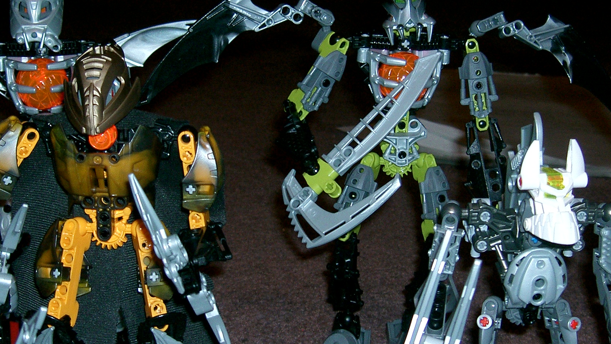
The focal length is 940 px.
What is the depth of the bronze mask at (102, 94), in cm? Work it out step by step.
Opposite edges: (68, 119), (137, 77)
Actual size: about 3.9 cm
Size in pixels = sqrt((137 - 68)^2 + (119 - 77)^2) = 81 px
Depth = focal length * actual size / size in pixels = 940 * 3.9 / 81 = 45.3 cm
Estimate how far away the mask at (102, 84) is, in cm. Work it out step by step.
Opposite edges: (68, 120), (138, 78)
Actual size: about 4.0 cm
Size in pixels = sqrt((138 - 68)^2 + (120 - 78)^2) = 82 px
Depth = focal length * actual size / size in pixels = 940 * 4.0 / 82 = 45.9 cm
